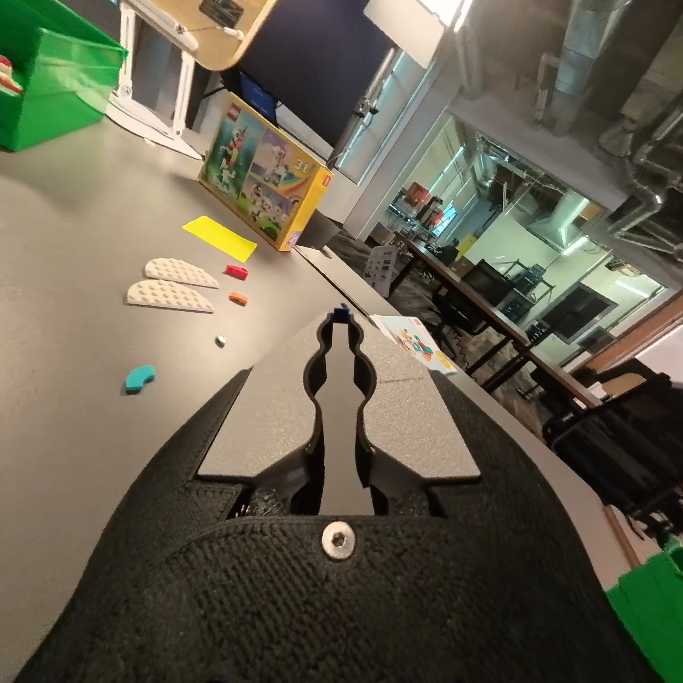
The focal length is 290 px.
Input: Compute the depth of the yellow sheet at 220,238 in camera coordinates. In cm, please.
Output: 37.6cm
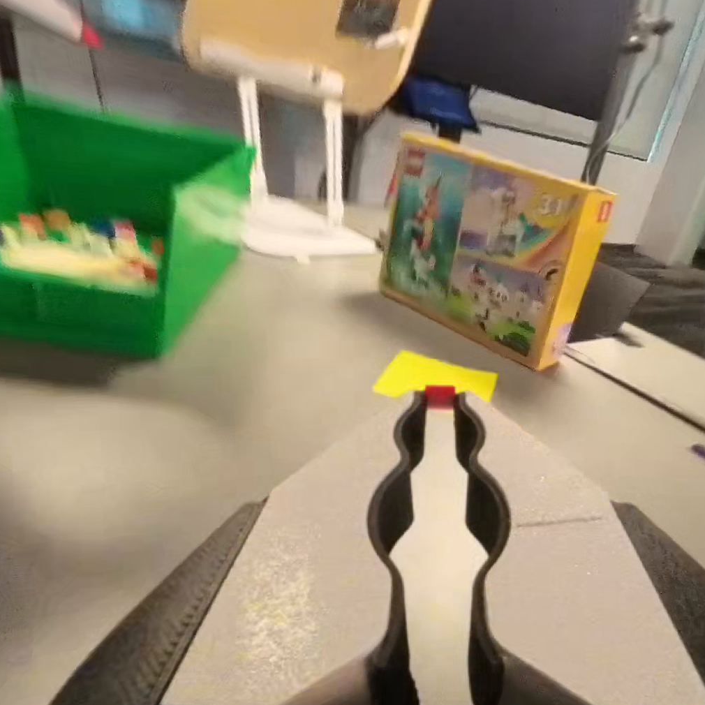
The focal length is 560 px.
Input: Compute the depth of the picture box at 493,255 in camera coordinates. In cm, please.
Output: 46.9cm
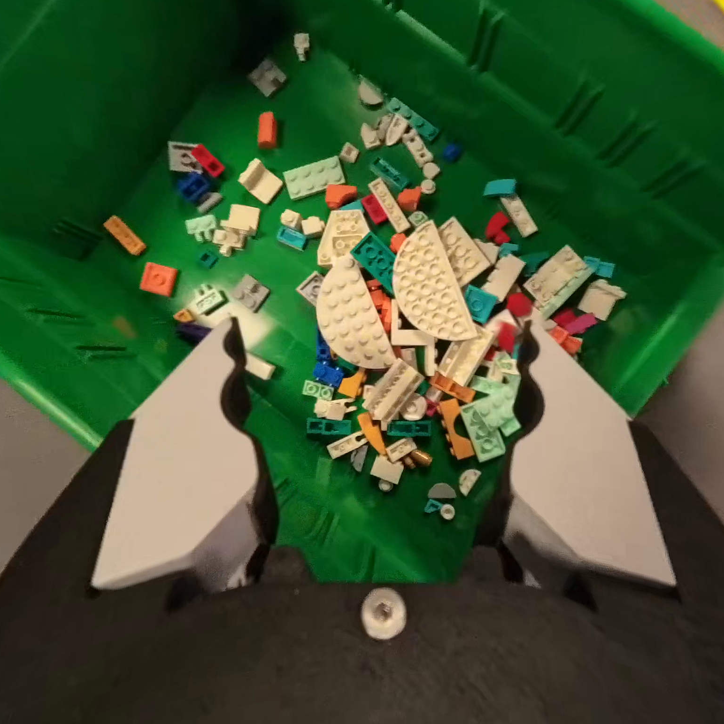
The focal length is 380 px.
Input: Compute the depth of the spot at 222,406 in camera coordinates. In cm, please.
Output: 9.3cm
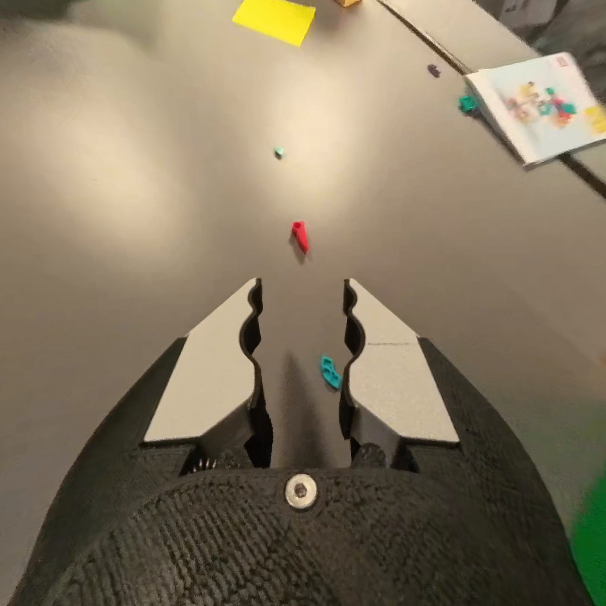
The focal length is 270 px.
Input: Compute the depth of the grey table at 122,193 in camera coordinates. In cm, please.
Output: 20.0cm
